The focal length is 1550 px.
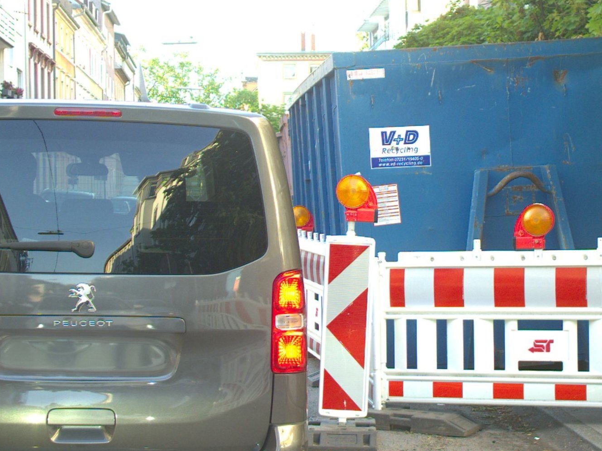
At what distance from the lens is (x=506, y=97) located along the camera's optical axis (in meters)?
11.4

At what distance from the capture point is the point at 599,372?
1136 cm

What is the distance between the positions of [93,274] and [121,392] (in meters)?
0.46

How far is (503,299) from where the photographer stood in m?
9.86

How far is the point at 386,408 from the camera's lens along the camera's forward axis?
9.70 metres

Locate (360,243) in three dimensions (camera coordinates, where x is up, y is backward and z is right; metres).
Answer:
(-0.13, -11.31, 0.43)

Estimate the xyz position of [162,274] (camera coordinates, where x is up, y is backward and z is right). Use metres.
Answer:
(-0.19, -5.92, -0.53)

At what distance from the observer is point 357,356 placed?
9.37m

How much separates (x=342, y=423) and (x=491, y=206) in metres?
2.23

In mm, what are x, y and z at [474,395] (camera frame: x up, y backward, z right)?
(-1083, -9943, 1110)

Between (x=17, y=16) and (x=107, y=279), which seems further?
(x=17, y=16)

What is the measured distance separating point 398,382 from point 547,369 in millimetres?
1916

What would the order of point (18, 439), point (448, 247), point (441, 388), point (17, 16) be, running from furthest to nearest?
1. point (17, 16)
2. point (448, 247)
3. point (441, 388)
4. point (18, 439)

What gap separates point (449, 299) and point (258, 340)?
13.8 feet

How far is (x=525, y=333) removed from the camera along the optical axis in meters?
11.6

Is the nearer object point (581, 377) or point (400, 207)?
point (400, 207)

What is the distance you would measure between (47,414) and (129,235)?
2.41ft

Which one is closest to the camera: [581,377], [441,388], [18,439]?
[18,439]

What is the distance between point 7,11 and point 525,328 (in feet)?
145

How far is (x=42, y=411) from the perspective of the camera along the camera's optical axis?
230 inches

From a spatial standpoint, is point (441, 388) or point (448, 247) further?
point (448, 247)

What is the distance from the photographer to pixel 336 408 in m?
9.37

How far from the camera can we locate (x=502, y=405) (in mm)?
9859
